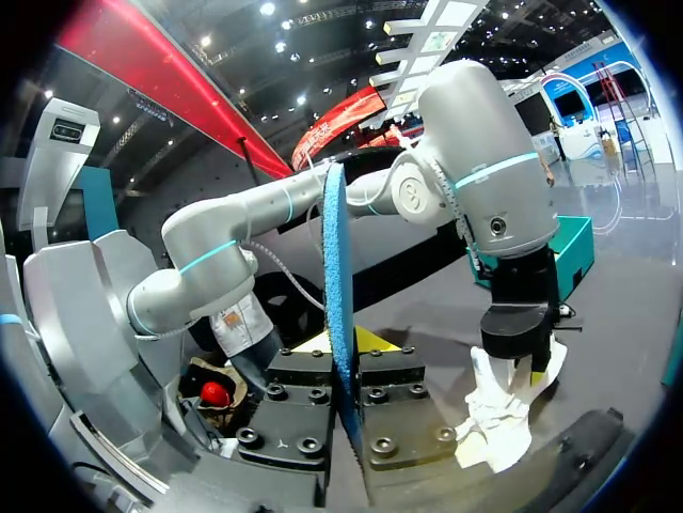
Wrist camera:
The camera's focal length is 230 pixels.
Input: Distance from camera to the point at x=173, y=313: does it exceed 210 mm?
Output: Yes.
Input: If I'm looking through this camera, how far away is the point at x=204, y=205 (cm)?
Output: 34 cm.
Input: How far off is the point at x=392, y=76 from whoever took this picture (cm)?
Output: 575 cm.
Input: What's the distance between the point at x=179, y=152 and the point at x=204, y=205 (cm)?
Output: 692 cm.
